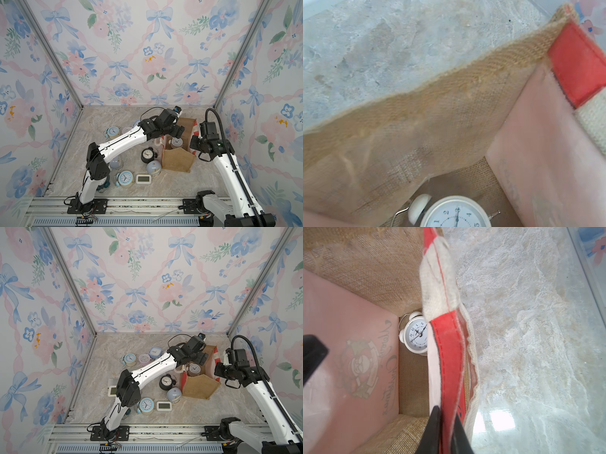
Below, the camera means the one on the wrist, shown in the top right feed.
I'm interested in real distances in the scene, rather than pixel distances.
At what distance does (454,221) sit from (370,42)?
11.11 inches

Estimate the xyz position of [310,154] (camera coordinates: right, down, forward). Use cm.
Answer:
(-6.4, 1.7, 12.3)

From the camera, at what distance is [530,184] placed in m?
0.25

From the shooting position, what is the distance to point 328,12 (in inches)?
17.33

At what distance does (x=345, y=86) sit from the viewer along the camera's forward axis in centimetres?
38.9

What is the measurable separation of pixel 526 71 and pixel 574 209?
0.10 meters

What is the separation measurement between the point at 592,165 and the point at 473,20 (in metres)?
0.35

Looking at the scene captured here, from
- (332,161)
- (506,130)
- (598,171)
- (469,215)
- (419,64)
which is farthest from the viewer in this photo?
(419,64)

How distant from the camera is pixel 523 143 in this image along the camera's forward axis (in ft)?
0.77

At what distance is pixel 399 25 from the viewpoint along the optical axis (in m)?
0.44

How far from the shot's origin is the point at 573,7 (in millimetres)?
497

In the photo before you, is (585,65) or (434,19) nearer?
(585,65)

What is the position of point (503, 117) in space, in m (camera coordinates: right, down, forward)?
(0.044, 0.004, 0.237)

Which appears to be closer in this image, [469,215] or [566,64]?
[566,64]

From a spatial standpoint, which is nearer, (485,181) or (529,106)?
(529,106)

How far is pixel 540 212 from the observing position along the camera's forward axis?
25.1cm

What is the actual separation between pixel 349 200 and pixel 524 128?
5.65 inches

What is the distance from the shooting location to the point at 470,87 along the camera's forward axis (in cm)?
15.7

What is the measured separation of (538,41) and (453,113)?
0.07m

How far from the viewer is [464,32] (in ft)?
1.46

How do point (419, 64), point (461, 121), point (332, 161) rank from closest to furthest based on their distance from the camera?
point (332, 161) < point (461, 121) < point (419, 64)

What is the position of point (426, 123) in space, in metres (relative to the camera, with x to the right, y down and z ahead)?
(-0.017, 0.006, 0.168)

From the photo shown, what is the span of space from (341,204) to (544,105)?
0.16m
